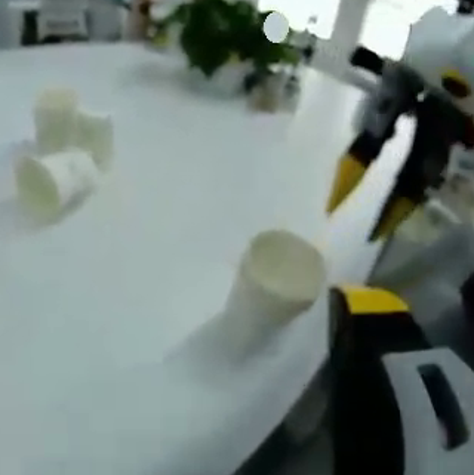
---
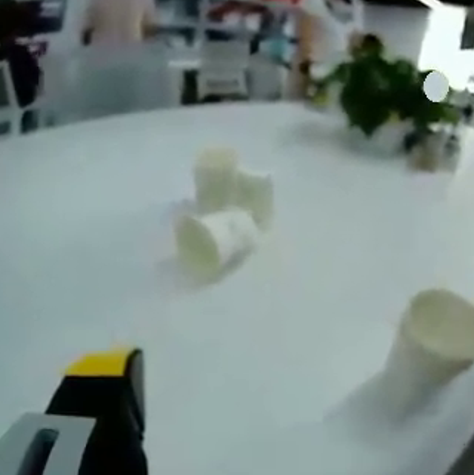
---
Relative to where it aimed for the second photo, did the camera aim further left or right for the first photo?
right

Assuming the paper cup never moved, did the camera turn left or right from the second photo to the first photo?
right

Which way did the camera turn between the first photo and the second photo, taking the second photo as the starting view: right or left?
right

